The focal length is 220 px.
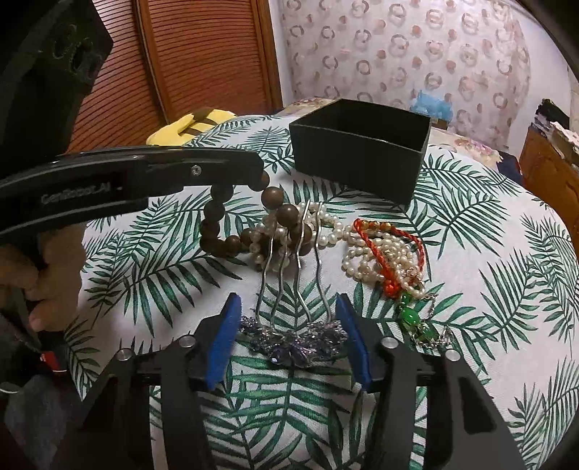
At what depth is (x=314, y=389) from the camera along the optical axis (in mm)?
102

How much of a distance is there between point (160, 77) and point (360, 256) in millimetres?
965

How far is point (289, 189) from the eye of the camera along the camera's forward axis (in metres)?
0.217

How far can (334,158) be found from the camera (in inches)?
7.67

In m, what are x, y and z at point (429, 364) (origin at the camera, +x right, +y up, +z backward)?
(0.055, -0.047, -0.064)

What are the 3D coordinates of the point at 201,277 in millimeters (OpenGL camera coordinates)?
(-67, -26, -160)

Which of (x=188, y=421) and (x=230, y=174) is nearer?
(x=188, y=421)

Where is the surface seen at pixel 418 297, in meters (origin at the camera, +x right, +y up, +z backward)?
(0.083, -0.034, -0.121)

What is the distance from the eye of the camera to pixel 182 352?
2.71 inches

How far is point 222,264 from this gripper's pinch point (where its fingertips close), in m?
0.066

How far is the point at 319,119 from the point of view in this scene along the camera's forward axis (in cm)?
23.2

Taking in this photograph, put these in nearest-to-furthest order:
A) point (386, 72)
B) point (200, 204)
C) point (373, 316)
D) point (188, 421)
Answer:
1. point (188, 421)
2. point (373, 316)
3. point (200, 204)
4. point (386, 72)

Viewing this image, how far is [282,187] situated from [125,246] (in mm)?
185

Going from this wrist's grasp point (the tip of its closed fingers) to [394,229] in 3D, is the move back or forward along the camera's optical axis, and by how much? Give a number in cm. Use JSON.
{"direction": "forward", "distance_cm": 3.1}

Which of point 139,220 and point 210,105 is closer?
point 139,220

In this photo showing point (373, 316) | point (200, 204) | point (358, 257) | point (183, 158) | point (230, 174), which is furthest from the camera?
point (200, 204)

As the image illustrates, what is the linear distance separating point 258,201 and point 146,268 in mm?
124

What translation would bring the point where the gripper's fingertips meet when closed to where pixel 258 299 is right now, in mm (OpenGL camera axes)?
(-21, 0, -14)

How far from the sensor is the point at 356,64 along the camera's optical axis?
143.3 centimetres

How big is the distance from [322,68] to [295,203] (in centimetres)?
216.4

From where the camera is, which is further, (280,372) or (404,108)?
(404,108)

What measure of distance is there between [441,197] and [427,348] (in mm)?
156

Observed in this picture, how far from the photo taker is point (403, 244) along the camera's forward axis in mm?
151

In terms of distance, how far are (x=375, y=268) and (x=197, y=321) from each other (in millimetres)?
127

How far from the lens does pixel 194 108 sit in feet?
2.627

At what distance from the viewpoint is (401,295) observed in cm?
12.5

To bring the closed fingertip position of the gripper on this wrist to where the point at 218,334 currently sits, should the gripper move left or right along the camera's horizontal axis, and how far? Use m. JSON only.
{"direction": "left", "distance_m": 0.030}
